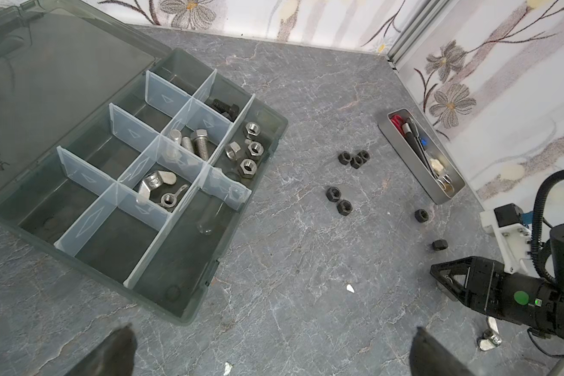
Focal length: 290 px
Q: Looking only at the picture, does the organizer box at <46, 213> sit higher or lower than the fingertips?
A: Higher.
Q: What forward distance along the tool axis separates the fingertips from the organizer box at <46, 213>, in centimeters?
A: 19.2 centimeters.
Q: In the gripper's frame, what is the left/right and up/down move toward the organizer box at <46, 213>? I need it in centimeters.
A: 23.1 centimeters left; 7.7 centimeters down.
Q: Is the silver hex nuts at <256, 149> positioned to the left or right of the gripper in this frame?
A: Left.
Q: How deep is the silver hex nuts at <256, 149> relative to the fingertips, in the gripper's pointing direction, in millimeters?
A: 355 millimeters.
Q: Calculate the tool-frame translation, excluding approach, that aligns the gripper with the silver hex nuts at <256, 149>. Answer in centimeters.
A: 1.9 centimeters left; 7.6 centimeters down.
